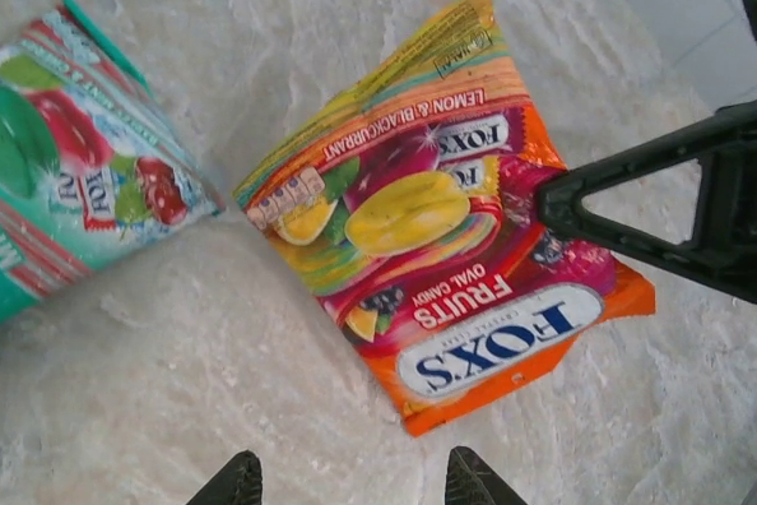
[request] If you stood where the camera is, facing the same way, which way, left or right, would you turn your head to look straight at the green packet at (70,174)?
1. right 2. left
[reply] 2
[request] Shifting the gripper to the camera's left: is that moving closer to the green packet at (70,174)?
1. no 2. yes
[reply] 2
